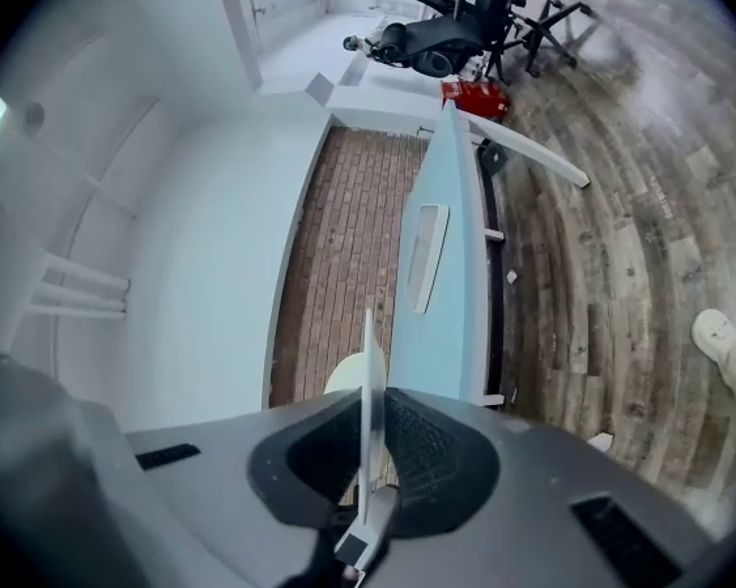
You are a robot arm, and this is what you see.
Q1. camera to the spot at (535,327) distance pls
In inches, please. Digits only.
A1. 34.4

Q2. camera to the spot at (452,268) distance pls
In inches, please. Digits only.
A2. 16.6

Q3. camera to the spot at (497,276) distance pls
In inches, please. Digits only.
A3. 47.7

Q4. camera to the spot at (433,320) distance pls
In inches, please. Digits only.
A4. 19.8

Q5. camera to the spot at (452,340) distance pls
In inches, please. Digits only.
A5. 14.9

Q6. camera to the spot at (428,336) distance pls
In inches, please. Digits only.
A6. 21.0

